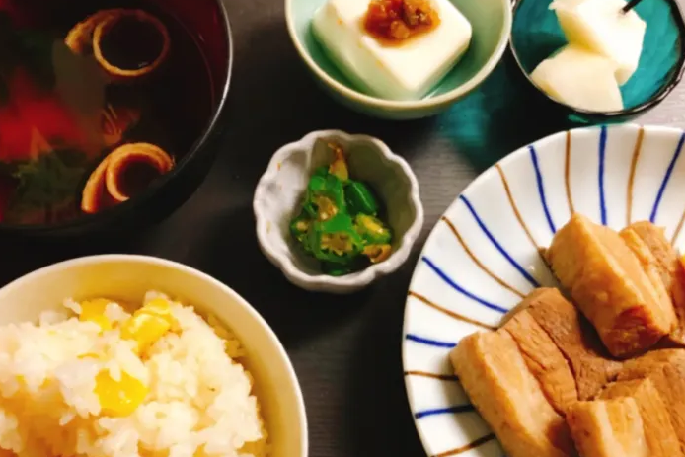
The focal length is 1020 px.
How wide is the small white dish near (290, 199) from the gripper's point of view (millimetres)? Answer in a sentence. The real-world width of the small white dish near (290, 199) is close to 60 mm.
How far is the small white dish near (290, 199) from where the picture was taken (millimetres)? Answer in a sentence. Looking through the camera, the small white dish near (290, 199) is about 377 mm away.
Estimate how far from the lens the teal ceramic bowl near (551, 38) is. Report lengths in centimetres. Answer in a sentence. The teal ceramic bowl near (551, 38) lies at roughly 41.1 cm from the camera.
